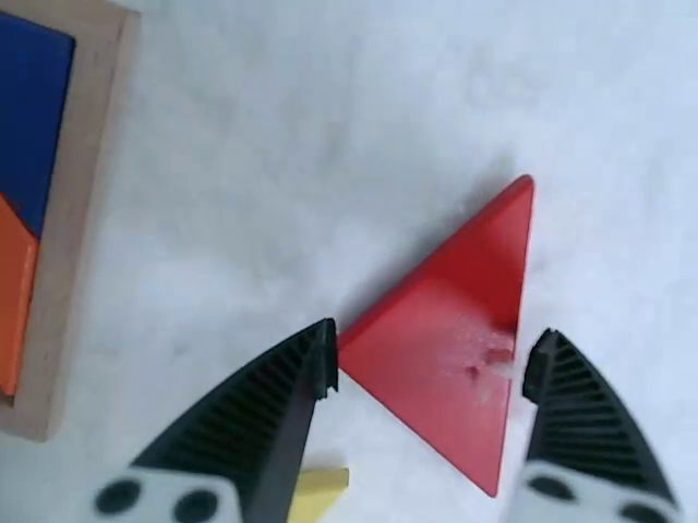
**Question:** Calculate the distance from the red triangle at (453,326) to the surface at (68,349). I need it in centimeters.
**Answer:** 10.2 cm.

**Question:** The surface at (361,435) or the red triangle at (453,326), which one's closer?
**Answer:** The red triangle at (453,326).

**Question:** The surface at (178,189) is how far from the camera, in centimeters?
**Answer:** 11.9 cm.

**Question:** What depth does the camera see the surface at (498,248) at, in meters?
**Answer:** 0.115 m.

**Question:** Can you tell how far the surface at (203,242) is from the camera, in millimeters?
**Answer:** 124 mm.

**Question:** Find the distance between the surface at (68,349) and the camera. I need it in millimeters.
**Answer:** 133 mm.

